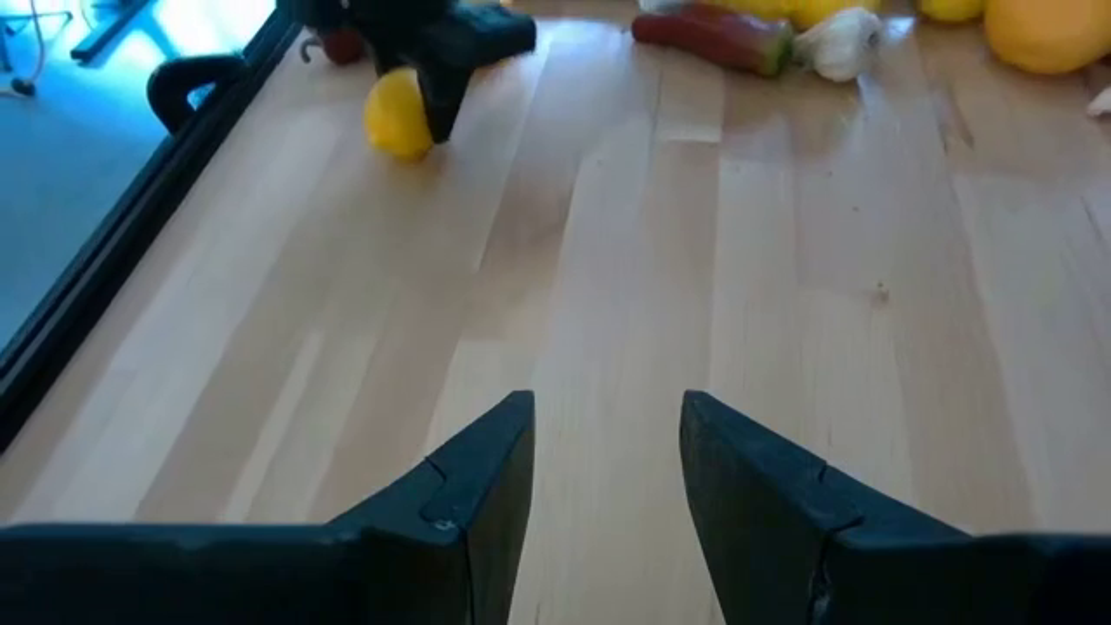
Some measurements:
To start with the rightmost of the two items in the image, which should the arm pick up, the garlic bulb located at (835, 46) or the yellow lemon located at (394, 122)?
the garlic bulb
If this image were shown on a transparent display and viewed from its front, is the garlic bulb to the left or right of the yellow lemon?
right
